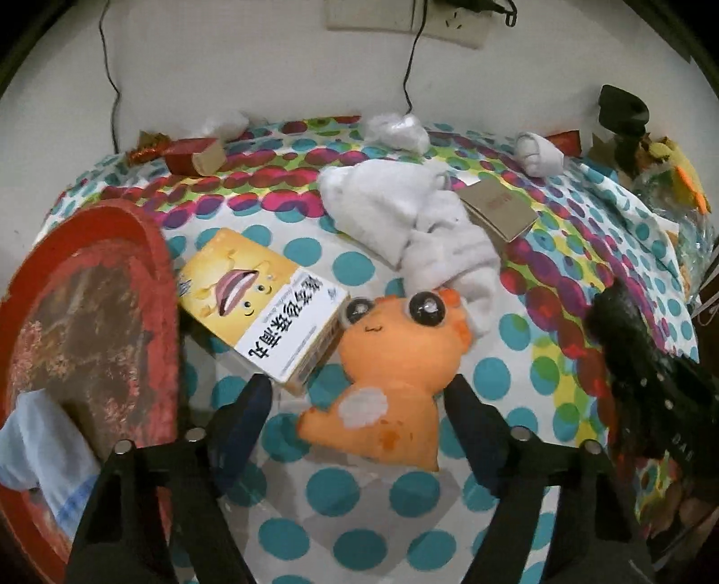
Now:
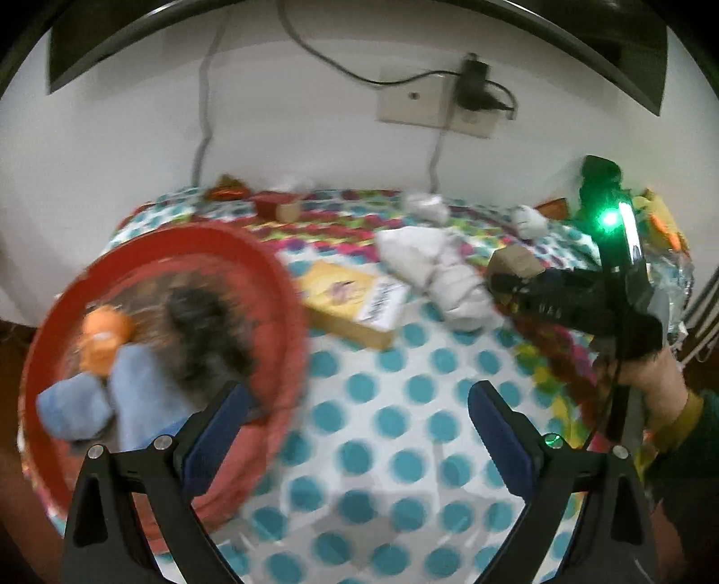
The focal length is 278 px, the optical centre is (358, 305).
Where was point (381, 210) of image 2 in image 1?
[334, 140]
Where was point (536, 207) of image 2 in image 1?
[547, 137]
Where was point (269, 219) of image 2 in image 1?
[187, 174]
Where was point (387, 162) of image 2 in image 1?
[342, 80]
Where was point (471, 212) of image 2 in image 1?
[460, 139]
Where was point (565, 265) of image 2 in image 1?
[586, 214]
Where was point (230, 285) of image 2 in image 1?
[129, 279]
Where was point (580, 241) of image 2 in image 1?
[601, 184]
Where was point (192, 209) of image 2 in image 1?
[105, 183]
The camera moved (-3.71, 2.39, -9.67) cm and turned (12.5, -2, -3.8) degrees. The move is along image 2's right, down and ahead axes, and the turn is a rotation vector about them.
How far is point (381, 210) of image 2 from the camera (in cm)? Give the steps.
Match in image 1: (334, 140)
Lens distortion: too large to triangulate
Estimated depth ≈ 36.7 cm
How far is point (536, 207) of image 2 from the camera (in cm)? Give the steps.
Match in image 1: (547, 137)
Lens distortion: too large to triangulate
Estimated depth ≈ 41.6 cm
